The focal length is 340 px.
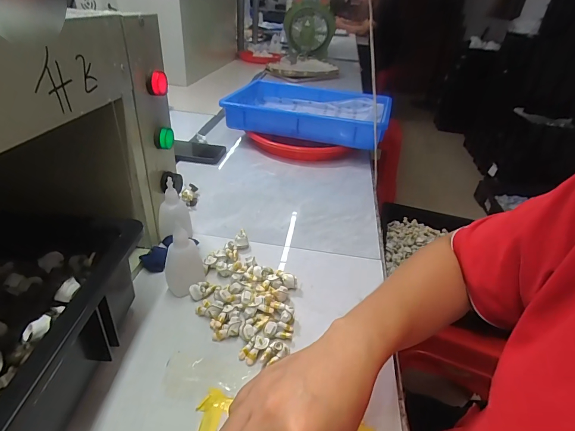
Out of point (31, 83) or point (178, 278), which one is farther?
point (178, 278)

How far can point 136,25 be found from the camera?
0.353 meters

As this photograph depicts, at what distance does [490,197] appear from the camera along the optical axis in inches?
90.57

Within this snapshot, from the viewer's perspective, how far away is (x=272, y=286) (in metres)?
0.411

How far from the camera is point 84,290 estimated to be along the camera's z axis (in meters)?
0.335

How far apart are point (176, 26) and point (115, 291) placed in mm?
1151

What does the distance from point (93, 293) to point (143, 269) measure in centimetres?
8.9

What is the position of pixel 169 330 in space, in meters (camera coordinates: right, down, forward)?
(-0.127, 0.124, 0.364)

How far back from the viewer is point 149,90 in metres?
0.390

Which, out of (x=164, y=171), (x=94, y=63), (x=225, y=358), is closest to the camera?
(x=94, y=63)

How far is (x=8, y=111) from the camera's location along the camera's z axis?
0.221 metres

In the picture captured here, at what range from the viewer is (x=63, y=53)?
0.865ft

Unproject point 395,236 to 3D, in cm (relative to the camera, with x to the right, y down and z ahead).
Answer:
(27.0, 5.1, 84.6)

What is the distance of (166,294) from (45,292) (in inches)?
4.76

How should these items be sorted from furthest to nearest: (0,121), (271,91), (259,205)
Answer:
(271,91) → (259,205) → (0,121)

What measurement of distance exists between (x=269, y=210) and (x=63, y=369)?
351 millimetres

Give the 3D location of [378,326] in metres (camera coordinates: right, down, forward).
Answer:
(0.075, 0.092, 0.281)

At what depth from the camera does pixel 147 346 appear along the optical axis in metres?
0.347

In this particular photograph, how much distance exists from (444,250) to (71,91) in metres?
0.379

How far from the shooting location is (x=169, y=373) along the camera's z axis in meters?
0.324

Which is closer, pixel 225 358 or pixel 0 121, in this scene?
pixel 0 121

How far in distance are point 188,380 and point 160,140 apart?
0.938 ft

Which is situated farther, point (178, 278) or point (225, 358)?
point (178, 278)
